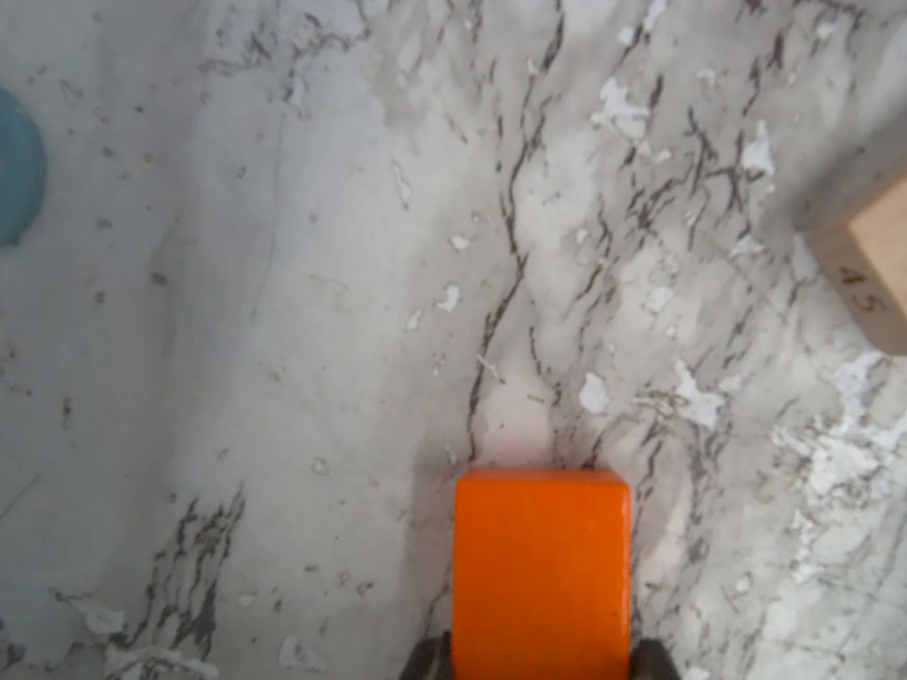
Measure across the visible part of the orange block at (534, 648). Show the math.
Real size ~ 2.7 cm
Edges: (451, 648), (629, 649)
Size in pixels = sqrt((629 - 451)**2 + (649 - 648)**2) = 178 px
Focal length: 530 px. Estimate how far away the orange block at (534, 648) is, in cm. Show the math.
Depth = focal length * real size / size in pixels = 530 * 2.7 / 178 = 8.0 cm
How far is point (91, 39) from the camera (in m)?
0.099
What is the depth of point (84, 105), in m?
0.100
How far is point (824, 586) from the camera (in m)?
0.102
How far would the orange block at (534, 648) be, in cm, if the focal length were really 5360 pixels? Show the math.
Depth = focal length * real size / size in pixels = 5360 * 2.7 / 178 = 81.3 cm
